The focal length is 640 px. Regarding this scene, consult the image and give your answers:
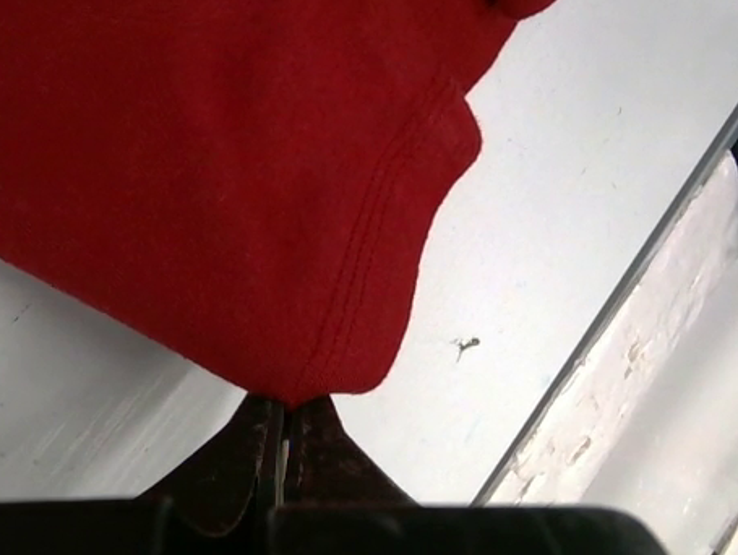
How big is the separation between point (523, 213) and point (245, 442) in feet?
0.569

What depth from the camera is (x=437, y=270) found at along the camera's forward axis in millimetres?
220

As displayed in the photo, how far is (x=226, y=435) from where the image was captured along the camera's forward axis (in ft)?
0.330

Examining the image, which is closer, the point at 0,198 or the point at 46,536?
the point at 46,536

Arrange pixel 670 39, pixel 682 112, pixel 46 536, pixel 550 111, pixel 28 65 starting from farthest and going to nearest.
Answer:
pixel 682 112 → pixel 670 39 → pixel 550 111 → pixel 28 65 → pixel 46 536

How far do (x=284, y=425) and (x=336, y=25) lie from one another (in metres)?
0.104

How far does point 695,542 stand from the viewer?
0.598 meters

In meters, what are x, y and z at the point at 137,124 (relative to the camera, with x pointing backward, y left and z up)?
(-0.129, 0.048, 0.032)

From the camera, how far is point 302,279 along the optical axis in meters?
0.148

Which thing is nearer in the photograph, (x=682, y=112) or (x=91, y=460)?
(x=91, y=460)

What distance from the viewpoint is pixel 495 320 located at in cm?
25.3

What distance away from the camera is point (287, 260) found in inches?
5.78

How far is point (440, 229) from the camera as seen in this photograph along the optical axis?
0.216 meters

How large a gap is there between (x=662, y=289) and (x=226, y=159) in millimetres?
273

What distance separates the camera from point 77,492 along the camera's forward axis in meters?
0.151

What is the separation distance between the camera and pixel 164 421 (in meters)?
0.163

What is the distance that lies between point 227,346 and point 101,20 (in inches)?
2.73

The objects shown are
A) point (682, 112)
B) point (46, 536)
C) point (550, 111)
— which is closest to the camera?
point (46, 536)

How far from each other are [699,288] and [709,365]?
0.366ft

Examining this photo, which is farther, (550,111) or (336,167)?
(550,111)

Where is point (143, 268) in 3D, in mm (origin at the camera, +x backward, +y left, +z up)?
(-128, 47, 2)

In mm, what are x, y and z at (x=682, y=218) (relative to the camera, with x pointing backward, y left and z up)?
(-336, -159, 30)

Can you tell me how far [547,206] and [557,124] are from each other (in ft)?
0.103
